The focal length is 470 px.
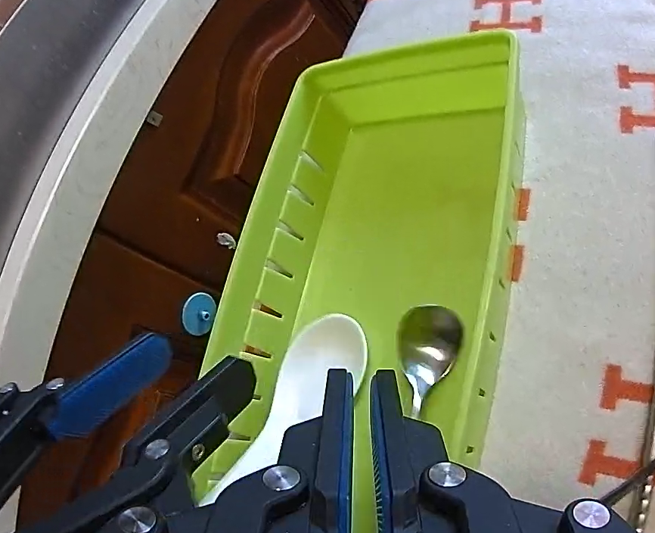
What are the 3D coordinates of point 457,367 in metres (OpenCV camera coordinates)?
(0.051, 0.040, 0.177)

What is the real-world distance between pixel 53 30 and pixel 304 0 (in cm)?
27.2

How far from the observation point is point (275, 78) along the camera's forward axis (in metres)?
0.432

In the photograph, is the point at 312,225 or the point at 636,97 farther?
the point at 312,225

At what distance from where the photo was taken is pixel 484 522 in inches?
2.54

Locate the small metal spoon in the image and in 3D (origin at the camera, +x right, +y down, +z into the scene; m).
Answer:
(427,340), at (0.040, 0.029, 0.180)

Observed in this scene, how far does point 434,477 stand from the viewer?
3.03 inches

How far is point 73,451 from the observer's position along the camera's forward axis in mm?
296

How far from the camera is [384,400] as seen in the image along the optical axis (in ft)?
0.346

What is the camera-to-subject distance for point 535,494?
0.145 metres

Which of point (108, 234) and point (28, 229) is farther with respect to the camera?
point (108, 234)

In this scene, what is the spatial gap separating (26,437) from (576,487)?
0.631 feet

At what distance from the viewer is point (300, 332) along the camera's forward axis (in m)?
0.216

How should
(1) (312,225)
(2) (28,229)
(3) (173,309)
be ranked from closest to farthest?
1. (1) (312,225)
2. (2) (28,229)
3. (3) (173,309)

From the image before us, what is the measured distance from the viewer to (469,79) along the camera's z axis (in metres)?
0.204

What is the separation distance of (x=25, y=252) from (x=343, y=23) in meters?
0.431

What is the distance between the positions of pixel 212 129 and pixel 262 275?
216mm

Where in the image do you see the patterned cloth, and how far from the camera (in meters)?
(601, 3), 0.203 meters

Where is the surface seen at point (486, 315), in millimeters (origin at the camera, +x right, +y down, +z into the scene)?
(49, 15, 136)
